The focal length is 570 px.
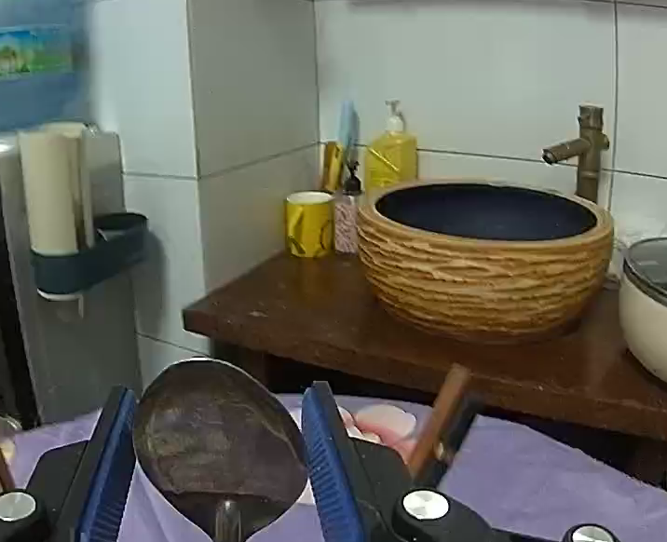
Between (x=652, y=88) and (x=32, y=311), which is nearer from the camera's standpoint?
(x=32, y=311)

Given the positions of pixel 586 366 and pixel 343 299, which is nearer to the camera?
pixel 586 366

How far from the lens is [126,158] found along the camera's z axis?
87.9 cm

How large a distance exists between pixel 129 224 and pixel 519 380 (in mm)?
598

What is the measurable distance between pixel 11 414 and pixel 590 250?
2.881ft

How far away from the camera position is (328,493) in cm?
9.6

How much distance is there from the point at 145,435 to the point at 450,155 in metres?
1.026

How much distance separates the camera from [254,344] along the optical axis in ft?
2.598

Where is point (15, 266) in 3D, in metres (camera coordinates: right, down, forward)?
(-0.445, -0.004, 0.719)

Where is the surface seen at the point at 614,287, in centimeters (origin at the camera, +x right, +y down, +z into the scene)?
(48.3, 3.0, 89.4)

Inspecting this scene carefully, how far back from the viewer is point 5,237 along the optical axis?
69.3 centimetres

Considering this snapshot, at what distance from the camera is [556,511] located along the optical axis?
431 mm

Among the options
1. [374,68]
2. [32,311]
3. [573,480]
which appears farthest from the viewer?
[374,68]

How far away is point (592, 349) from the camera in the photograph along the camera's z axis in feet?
2.321

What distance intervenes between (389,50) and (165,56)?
45.9 cm

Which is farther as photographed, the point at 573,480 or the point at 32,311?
the point at 32,311

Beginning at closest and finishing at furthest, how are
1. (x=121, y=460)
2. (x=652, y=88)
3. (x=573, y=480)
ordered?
(x=121, y=460), (x=573, y=480), (x=652, y=88)

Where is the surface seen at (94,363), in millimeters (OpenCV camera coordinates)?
(-401, 161, 904)

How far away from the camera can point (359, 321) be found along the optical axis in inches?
31.35

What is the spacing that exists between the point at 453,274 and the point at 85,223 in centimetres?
48.3

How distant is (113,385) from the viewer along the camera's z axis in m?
0.963

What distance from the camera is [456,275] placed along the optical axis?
67.4 centimetres
